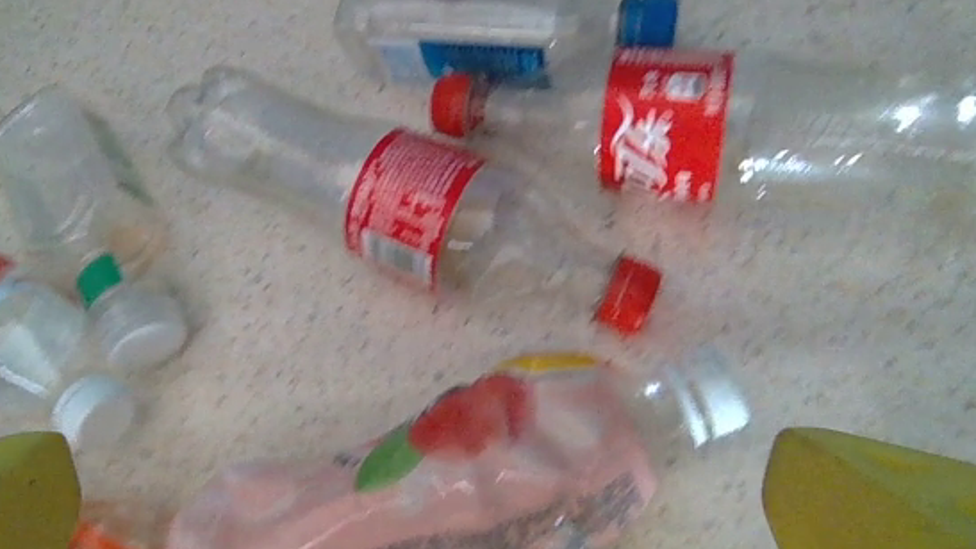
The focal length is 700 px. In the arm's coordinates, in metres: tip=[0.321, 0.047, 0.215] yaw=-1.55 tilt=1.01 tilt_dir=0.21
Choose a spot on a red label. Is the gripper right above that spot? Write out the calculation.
Red label: pixel (409, 213)
Where the gripper would land: (557, 544)
Offset right in the image ≈ -0.045 m
Offset up in the image ≈ 0.124 m
Image right, in the arm's axes = (cos(yaw), sin(yaw)) = (cos(-1.55), sin(-1.55)) = (0.021, -1.000)
Image up, in the arm's axes = (-sin(yaw), cos(yaw)) = (1.000, 0.021)
Move = offset right × image right + offset up × image up = -0.045 × (0.021, -1.000) + 0.124 × (1.000, 0.021) = (0.123, 0.048) m
Goal = tip + move = (0.321, 0.047) + (0.123, 0.048) = (0.444, 0.095) m
Length of the move = √(0.123² + 0.048²) = 0.132 m
Lined up (within 0.02 m)? 0.132 ≥ 0.02, so no
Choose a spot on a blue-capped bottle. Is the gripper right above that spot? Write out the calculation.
Blue-capped bottle: pixel (486, 22)
Where the gripper would land: (557, 544)
Offset right in the image ≈ -0.007 m
Offset up in the image ≈ 0.219 m
Image right, in the arm's axes = (cos(yaw), sin(yaw)) = (cos(-1.55), sin(-1.55)) = (0.021, -1.000)
Image up, in the arm's axes = (-sin(yaw), cos(yaw)) = (1.000, 0.021)
Move = offset right × image right + offset up × image up = -0.007 × (0.021, -1.000) + 0.219 × (1.000, 0.021) = (0.219, 0.012) m
Goal = tip + move = (0.321, 0.047) + (0.219, 0.012) = (0.540, 0.059) m
Length of the move = √(0.219² + 0.012²) = 0.219 m
Lined up (within 0.02 m)? 0.219 ≥ 0.02, so no
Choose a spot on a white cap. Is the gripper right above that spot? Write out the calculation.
White cap: pixel (711, 398)
Where the gripper would land: (557, 544)
Offset right in the image ≈ 0.055 m
Offset up in the image ≈ 0.042 m
Image right, in the arm's axes = (cos(yaw), sin(yaw)) = (cos(-1.55), sin(-1.55)) = (0.021, -1.000)
Image up, in the arm's axes = (-sin(yaw), cos(yaw)) = (1.000, 0.021)
Move = offset right × image right + offset up × image up = 0.055 × (0.021, -1.000) + 0.042 × (1.000, 0.021) = (0.043, -0.054) m
Goal = tip + move = (0.321, 0.047) + (0.043, -0.054) = (0.364, -0.007) m
Length of the move = √(0.043² + (-0.054)²) = 0.069 m
Lined up (within 0.02 m)? 0.069 ≥ 0.02, so no
